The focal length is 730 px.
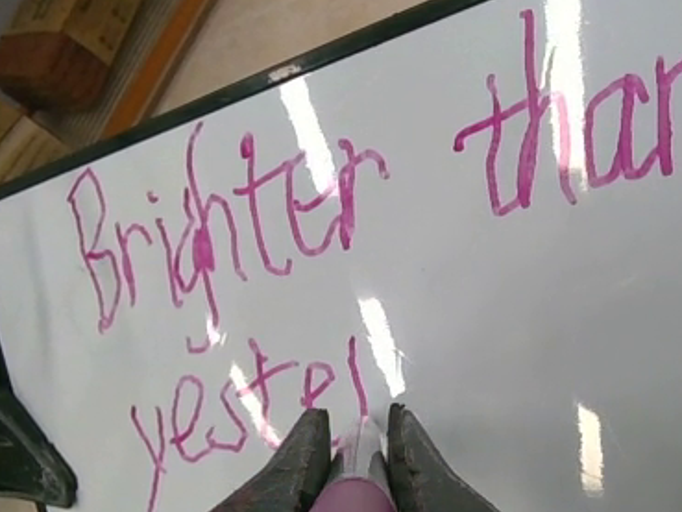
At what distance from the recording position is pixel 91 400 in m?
0.289

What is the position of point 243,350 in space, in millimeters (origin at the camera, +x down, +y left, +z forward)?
(32, 33, 243)

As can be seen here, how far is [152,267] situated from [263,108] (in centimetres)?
7.4

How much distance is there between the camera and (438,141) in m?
0.196

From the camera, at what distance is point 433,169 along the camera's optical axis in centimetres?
19.8

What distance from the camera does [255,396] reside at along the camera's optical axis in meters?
0.242

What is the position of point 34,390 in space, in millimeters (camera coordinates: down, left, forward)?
(57, 129, 308)

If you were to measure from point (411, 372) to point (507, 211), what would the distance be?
2.15 inches

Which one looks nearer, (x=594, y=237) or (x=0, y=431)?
(x=594, y=237)

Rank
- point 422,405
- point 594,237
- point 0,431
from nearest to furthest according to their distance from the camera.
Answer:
point 594,237, point 422,405, point 0,431

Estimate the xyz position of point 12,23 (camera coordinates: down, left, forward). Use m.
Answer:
(-0.209, 0.296, 0.690)

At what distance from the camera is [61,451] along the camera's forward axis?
303mm

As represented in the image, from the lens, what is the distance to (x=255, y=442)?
9.63 inches

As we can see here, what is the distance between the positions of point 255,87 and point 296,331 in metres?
0.076

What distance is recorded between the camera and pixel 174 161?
25.0 centimetres

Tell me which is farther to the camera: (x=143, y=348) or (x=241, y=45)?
(x=241, y=45)

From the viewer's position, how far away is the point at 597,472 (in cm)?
17.9

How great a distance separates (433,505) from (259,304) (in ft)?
0.494

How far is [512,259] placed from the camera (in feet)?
0.616

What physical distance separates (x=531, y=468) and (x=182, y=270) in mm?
135

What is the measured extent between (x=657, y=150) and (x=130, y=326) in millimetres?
191

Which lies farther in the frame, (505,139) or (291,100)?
(291,100)

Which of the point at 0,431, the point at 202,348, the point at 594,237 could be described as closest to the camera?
the point at 594,237
